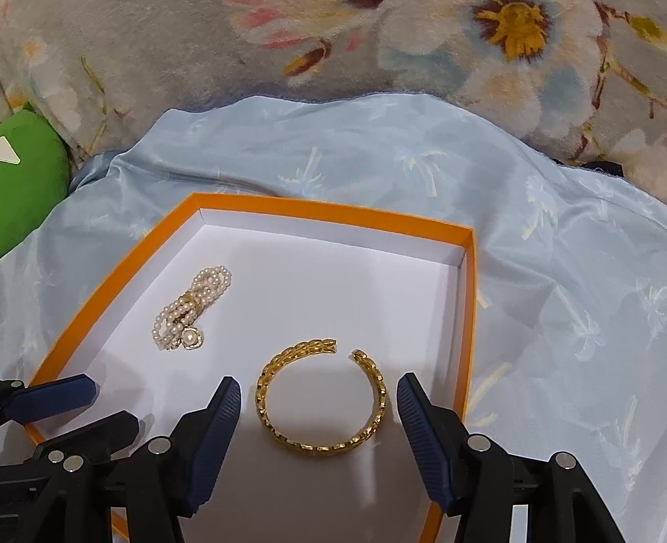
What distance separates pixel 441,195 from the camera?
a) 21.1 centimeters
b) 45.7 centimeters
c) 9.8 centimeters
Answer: a
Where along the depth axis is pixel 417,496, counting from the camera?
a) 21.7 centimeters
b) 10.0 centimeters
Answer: b
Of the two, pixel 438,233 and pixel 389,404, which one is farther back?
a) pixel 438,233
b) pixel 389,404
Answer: a
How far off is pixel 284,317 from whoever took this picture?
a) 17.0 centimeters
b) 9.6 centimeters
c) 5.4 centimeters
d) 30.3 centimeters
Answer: a
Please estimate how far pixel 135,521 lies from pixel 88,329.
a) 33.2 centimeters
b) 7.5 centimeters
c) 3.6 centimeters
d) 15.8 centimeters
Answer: d
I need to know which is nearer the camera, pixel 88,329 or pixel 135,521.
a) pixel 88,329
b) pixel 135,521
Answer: b
